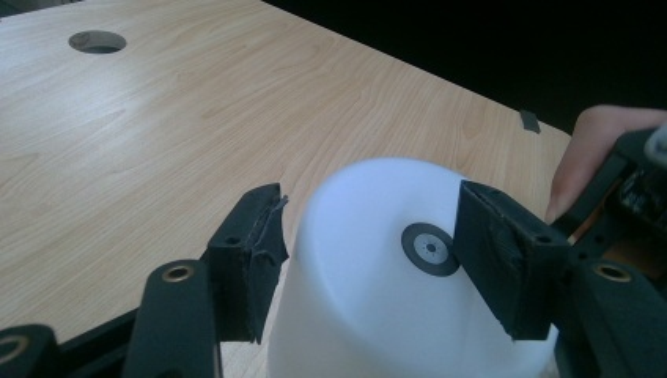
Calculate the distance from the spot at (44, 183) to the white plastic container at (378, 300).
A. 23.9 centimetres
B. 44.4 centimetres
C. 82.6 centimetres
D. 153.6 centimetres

A

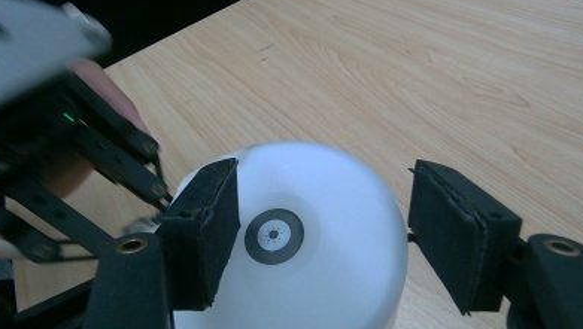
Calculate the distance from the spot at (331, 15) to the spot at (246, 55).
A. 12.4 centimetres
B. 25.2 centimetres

A

